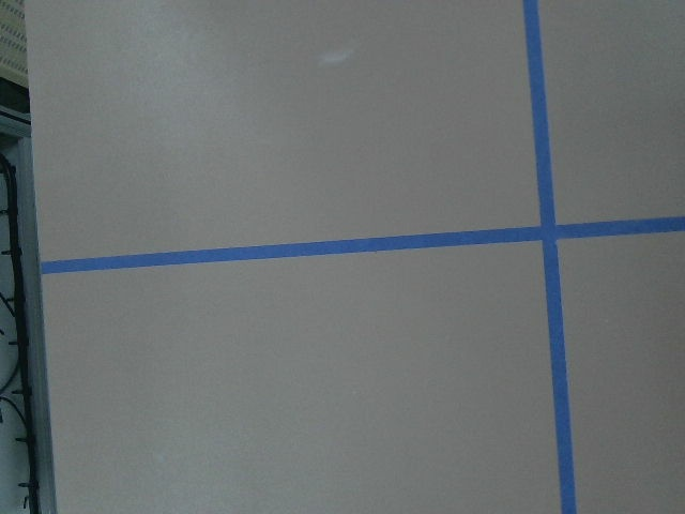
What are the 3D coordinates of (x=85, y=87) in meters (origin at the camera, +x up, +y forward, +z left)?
(0.138, 0.399, 0.207)

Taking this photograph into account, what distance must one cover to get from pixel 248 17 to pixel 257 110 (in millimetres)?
72

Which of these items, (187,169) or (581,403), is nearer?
(581,403)

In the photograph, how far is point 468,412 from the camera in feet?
1.181

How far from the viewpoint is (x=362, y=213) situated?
1.210 ft

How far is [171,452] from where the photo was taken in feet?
1.286

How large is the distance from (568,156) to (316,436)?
0.898ft

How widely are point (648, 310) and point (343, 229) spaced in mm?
220

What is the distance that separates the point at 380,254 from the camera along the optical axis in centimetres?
36.7

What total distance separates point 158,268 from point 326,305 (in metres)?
0.137

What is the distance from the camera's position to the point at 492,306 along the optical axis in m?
0.357

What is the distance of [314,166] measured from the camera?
0.373m

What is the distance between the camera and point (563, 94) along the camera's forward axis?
1.141ft

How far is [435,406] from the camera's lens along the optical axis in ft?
1.192

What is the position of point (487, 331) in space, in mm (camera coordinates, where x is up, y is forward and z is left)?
(-52, 357, -104)

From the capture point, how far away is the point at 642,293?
0.342 metres

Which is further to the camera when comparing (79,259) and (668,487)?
(79,259)

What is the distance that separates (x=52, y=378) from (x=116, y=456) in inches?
3.25

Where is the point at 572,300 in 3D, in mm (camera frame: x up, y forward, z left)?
(-29, 349, -161)

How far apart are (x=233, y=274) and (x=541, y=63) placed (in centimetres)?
27.1

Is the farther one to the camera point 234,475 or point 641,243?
point 234,475
